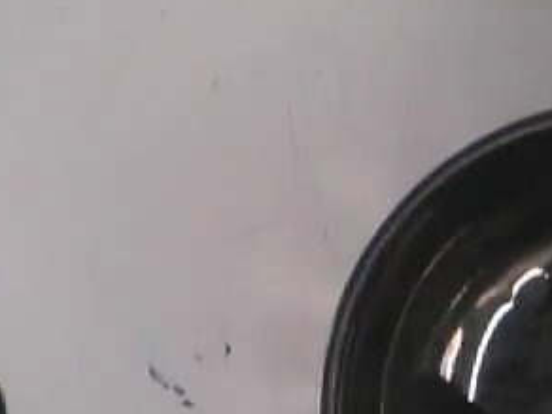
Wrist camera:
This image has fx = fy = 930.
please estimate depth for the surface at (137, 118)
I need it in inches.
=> Estimated at 9.5 inches.
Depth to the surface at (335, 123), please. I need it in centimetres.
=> 24.1 centimetres.
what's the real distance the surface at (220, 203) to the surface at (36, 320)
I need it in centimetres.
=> approx 5.5 centimetres
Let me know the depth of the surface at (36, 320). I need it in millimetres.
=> 228 millimetres, roughly.
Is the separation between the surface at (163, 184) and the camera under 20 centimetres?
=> No
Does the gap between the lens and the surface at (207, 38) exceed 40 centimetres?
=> No
